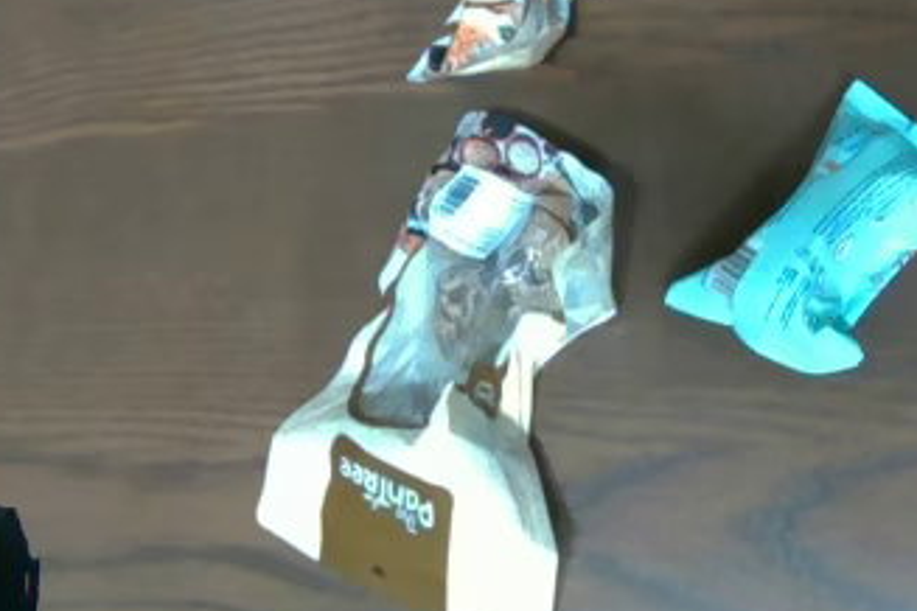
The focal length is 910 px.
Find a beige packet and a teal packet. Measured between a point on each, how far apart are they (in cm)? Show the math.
Beige packet: pixel (402, 489), depth ~ 37.7 cm
Teal packet: pixel (893, 194), depth ~ 34.8 cm
Difference across the image ~ 22.5 cm
Depth difference = 37.7 - 34.8 = 2.9 cm
Total distance = sqrt(difference across the image**2 + depth difference**2) = sqrt(22.5**2 + 2.9**2) = 22.7 cm
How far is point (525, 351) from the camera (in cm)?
40.3
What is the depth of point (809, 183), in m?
0.363
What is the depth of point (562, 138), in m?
0.447
